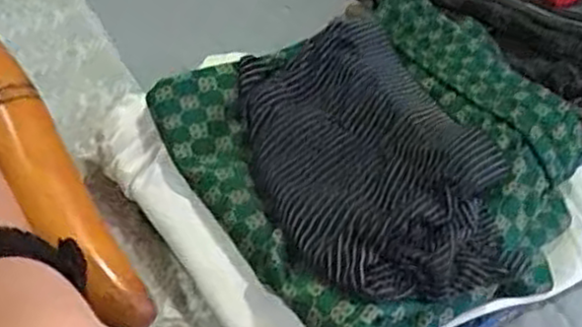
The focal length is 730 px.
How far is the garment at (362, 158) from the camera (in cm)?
49.9
